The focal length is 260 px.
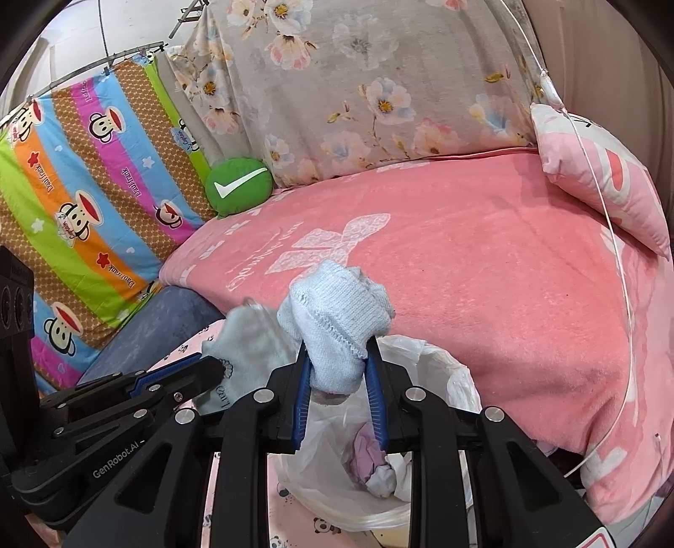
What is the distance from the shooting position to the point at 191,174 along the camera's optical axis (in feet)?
3.489

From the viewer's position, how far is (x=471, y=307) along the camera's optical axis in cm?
30.0

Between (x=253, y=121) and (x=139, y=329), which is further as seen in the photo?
(x=253, y=121)

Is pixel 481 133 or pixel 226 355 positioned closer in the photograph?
pixel 226 355

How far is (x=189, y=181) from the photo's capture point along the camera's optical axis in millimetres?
1062

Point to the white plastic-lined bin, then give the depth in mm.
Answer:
(446, 379), 284 mm

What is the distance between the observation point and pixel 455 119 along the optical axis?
61.5cm

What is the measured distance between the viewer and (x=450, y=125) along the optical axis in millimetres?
641

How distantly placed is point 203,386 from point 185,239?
1.200 m

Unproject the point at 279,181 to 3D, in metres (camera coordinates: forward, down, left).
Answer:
(1.190, -0.503, 0.289)

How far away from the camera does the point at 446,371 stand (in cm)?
28.0

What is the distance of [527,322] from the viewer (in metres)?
0.248

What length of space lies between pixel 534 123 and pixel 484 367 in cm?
59.1

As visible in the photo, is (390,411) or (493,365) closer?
(390,411)

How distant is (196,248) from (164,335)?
42.8cm

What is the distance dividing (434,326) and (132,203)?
1196 millimetres

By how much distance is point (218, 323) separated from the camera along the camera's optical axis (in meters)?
0.570

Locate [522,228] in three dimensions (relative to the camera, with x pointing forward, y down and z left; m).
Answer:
(0.359, -0.095, -0.313)
